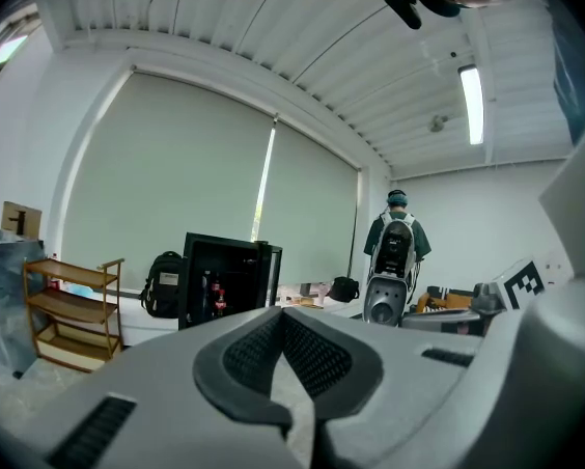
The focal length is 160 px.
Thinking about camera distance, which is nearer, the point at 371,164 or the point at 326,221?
the point at 326,221

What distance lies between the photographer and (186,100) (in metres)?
1.029

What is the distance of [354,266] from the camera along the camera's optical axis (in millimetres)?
2556

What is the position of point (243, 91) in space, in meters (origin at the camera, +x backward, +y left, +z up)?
(-1.294, 0.518, 1.573)

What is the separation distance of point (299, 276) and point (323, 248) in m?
0.533

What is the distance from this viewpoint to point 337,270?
2.357m

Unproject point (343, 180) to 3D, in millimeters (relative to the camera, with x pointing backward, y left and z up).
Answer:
(-2453, -857, 898)

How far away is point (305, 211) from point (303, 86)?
1.614 m

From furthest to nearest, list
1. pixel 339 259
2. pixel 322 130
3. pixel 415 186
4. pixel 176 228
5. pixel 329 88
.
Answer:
pixel 415 186, pixel 339 259, pixel 322 130, pixel 329 88, pixel 176 228

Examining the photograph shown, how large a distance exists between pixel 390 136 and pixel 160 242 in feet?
11.014

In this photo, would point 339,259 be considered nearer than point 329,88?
No

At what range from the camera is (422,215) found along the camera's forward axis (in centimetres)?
263.2

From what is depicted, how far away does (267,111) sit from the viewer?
1.560m

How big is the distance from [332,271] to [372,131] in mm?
2325

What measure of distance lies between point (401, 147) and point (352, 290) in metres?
2.601

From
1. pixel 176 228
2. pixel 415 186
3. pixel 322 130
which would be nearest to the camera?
pixel 176 228

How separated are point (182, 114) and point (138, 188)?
2.627ft

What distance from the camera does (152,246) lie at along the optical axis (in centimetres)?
98.7

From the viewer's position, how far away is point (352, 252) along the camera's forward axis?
2601 millimetres

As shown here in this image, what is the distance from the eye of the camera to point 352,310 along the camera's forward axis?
222.6cm

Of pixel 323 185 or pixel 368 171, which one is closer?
pixel 323 185

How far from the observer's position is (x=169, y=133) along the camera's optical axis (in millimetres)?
990

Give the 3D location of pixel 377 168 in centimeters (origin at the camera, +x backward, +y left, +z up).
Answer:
(-282.3, -171.9, 131.8)
